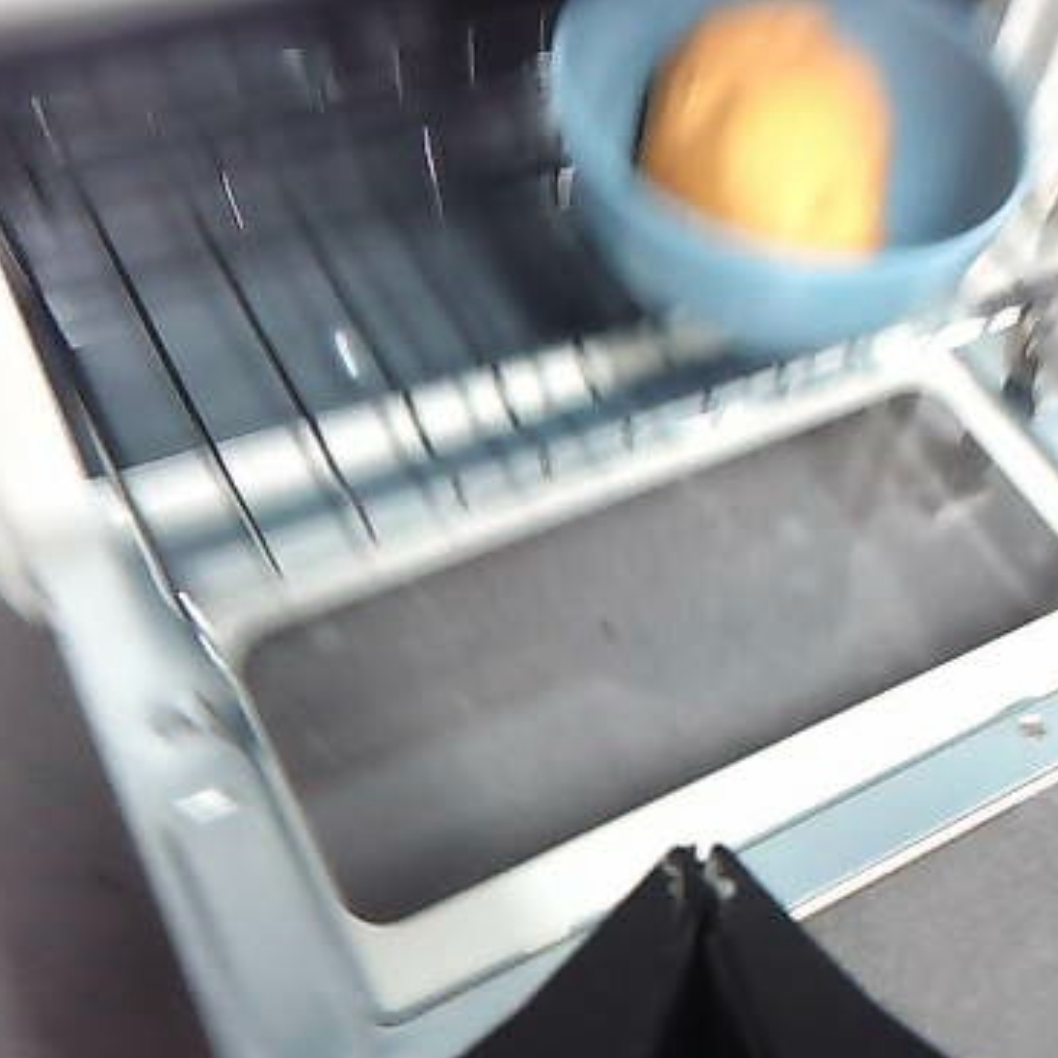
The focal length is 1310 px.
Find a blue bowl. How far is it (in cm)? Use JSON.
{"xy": [764, 296], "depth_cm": 32.2}
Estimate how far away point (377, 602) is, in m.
0.39
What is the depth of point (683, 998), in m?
0.10
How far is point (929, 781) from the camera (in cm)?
33.0
